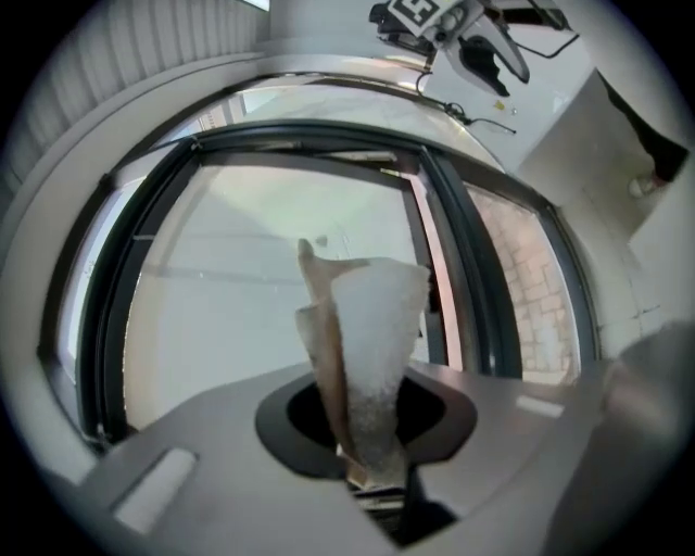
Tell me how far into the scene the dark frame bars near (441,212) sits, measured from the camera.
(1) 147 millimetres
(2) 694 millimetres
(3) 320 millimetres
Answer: (3) 320 millimetres
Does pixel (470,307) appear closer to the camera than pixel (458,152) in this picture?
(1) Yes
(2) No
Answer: (1) Yes
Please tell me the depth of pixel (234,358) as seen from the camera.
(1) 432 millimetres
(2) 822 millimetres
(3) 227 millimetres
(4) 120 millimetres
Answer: (3) 227 millimetres
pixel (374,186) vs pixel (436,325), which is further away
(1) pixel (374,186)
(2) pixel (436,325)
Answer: (1) pixel (374,186)
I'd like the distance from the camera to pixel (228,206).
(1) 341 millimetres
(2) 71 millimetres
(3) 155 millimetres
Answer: (1) 341 millimetres
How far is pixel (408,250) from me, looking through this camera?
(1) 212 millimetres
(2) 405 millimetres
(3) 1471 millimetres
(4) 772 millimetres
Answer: (2) 405 millimetres
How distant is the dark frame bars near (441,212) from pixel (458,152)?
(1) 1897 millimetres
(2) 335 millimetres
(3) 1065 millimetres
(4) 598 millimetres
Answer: (2) 335 millimetres
